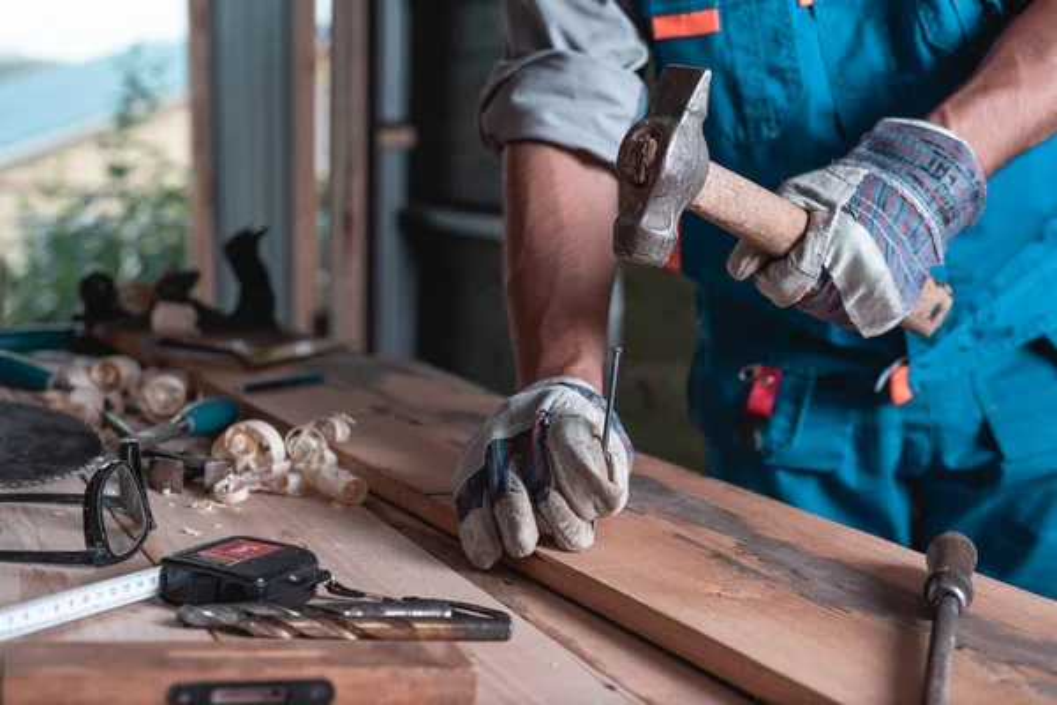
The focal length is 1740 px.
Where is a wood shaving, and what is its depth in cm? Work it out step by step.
Location: (251, 446)
Opposite edges: (214, 445), (286, 452)
Apparent size = sqrt((286 - 214)^2 + (452 - 445)^2) = 72 px
Actual size: about 5.4 cm
Distance from the camera = focal length * actual size / apparent size = 1740 * 5.4 / 72 = 130.5 cm
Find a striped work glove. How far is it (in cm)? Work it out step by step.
Location: (872, 226)
Opposite edges: (779, 305), (968, 145)
Apparent size = sqrt((968 - 779)^2 + (305 - 145)^2) = 248 px
Actual size: about 16.1 cm
Distance from the camera = focal length * actual size / apparent size = 1740 * 16.1 / 248 = 113.0 cm
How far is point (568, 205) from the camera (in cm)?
139.9
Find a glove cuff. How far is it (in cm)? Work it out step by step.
Location: (925, 171)
Opposite edges: (872, 129), (980, 214)
Apparent size = sqrt((980 - 872)^2 + (214 - 129)^2) = 137 px
Actual size: about 9.0 cm
Distance from the camera = focal length * actual size / apparent size = 1740 * 9.0 / 137 = 114.3 cm
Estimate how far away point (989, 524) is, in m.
1.37
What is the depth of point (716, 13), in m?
1.38
